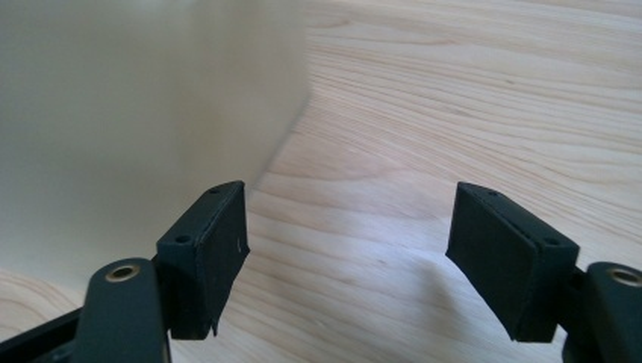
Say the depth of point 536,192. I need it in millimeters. 130 mm.
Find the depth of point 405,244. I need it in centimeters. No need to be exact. 12 cm.
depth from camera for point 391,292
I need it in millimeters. 114 mm.
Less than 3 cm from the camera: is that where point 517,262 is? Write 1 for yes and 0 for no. 0
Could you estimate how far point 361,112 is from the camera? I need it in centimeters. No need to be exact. 16 cm.
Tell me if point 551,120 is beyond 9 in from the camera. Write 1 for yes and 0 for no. 0
